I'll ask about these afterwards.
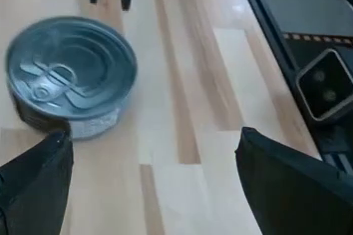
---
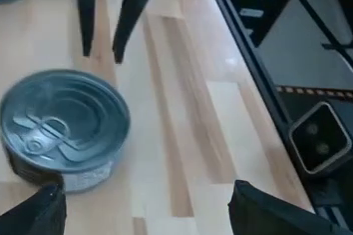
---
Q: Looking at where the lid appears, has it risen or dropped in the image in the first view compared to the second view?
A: risen
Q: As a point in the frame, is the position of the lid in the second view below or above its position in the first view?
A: below
